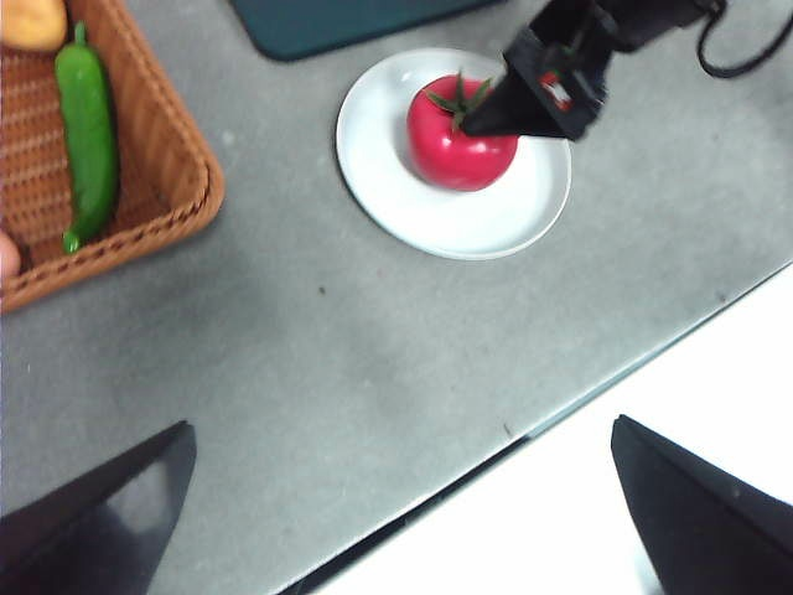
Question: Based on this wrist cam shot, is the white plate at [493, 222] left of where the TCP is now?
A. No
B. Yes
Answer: A.

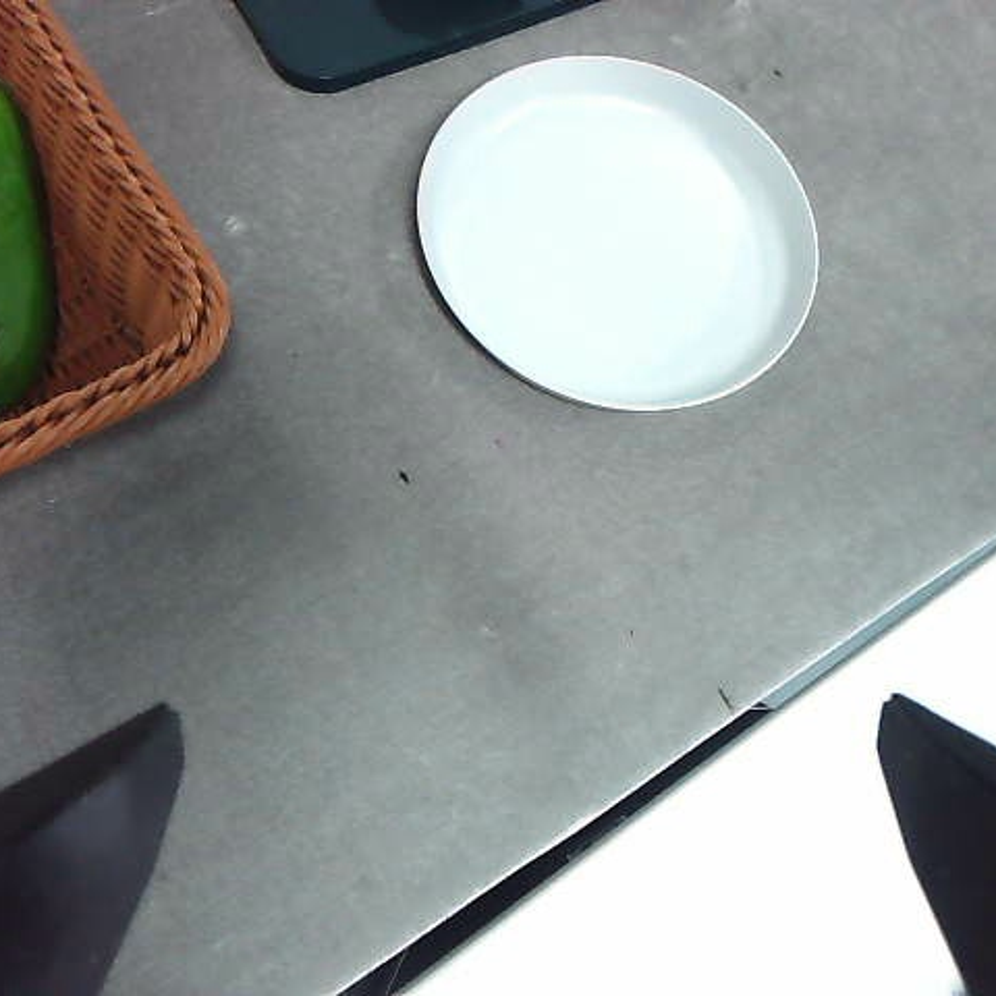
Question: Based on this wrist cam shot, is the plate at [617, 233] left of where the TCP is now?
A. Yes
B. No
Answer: B.

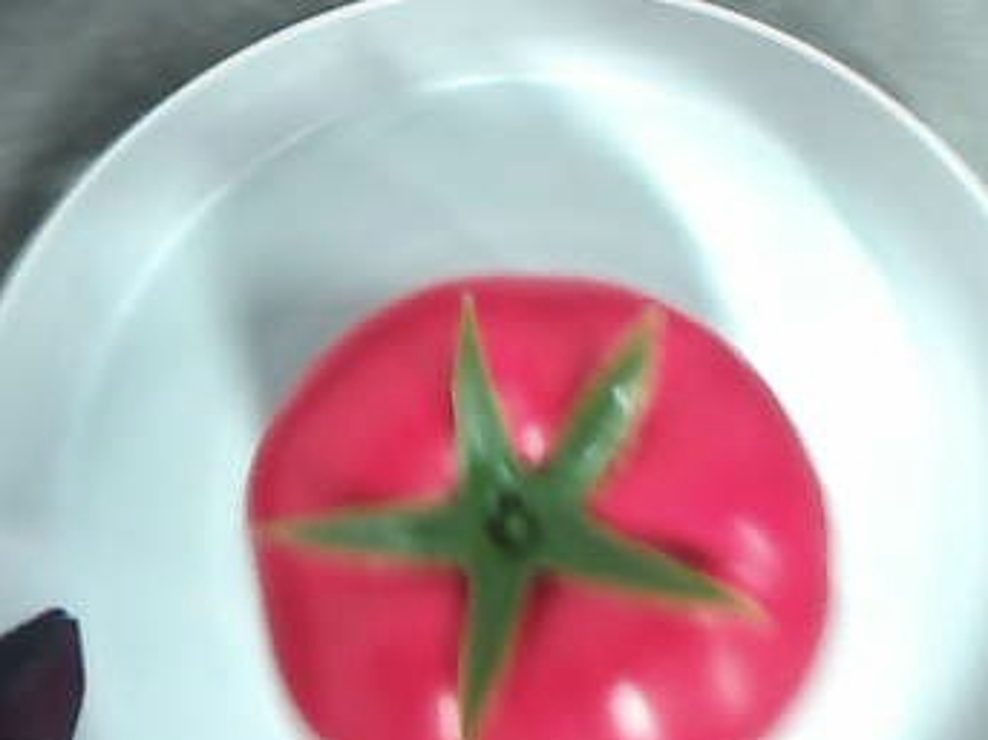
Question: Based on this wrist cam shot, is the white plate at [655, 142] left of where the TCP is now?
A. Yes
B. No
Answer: B.

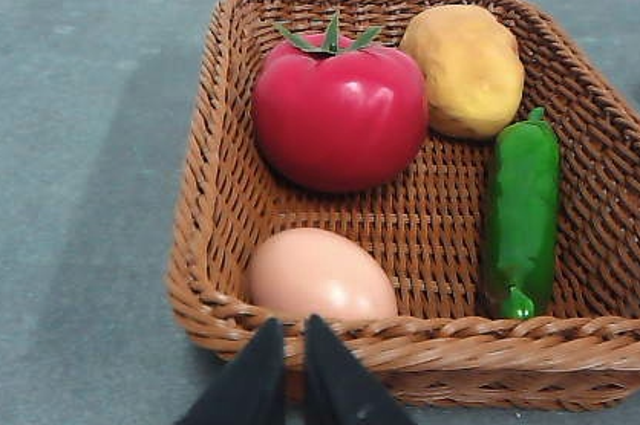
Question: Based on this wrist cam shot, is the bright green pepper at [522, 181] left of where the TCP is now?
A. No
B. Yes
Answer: A.

